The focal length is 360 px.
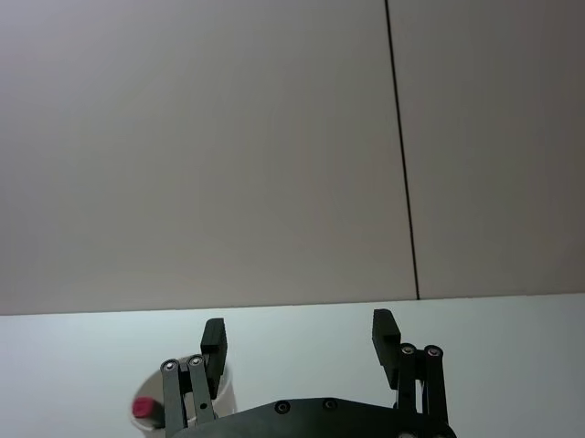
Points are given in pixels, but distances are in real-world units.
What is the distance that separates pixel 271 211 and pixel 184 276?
8.90 inches

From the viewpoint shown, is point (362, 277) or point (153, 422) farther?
point (362, 277)

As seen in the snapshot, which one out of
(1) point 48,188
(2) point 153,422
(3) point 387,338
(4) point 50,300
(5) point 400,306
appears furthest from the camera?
(4) point 50,300

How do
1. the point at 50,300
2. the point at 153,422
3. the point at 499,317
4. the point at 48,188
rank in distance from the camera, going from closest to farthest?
the point at 153,422, the point at 499,317, the point at 48,188, the point at 50,300

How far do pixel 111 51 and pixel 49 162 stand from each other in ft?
0.81

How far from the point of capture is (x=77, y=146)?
2.010 ft

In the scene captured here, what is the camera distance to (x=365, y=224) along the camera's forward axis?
1.762 feet

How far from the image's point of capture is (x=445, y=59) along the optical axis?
0.43 meters

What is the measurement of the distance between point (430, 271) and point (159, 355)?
440mm

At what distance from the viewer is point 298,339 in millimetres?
533

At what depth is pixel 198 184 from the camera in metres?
0.58

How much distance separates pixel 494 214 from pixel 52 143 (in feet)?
2.34

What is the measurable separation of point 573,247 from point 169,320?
64.0 cm

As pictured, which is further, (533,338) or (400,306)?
(400,306)

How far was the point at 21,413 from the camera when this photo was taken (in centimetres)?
51.4

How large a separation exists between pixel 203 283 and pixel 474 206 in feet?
1.52

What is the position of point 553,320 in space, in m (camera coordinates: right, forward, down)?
(0.340, 0.460, 0.131)

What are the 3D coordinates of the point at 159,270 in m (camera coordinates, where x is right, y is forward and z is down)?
(-0.244, 0.672, 0.096)

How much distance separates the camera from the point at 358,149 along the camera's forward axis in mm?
498

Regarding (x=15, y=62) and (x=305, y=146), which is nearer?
(x=305, y=146)

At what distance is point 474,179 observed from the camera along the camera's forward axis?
47.3cm

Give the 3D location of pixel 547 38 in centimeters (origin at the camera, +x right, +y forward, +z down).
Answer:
(28.7, 39.7, -20.1)

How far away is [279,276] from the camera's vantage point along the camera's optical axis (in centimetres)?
61.1
